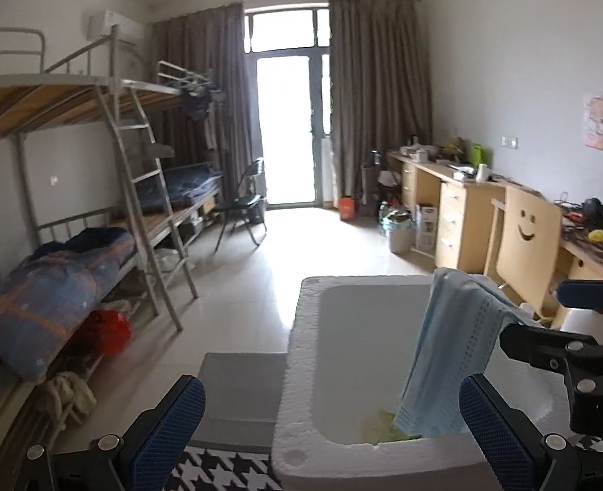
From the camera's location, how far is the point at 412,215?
2.404 metres

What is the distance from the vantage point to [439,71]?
2.634 metres

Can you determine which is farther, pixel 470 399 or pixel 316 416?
pixel 316 416

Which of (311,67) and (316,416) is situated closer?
(316,416)

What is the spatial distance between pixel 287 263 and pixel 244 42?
2531mm

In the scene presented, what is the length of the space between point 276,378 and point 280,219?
3012mm

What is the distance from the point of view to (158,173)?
1.601 m

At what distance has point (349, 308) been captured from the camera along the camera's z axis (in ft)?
0.764

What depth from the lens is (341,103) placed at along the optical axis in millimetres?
3068

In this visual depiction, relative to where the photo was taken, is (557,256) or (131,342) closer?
(557,256)

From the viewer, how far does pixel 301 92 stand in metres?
3.202

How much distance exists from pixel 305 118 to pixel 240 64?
38.81 inches

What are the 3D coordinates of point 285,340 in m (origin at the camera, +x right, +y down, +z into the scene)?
(-0.083, 0.466, 1.469)

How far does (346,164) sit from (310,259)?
55.68 inches

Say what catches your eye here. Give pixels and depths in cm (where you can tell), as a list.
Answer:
- box (309, 359): 15.9 cm
- mask (454, 354)

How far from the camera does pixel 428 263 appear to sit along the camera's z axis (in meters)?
2.133

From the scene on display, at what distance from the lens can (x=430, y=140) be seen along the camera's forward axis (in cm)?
312.4

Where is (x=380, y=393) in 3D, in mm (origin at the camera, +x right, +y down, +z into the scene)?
(72, 135, 251)
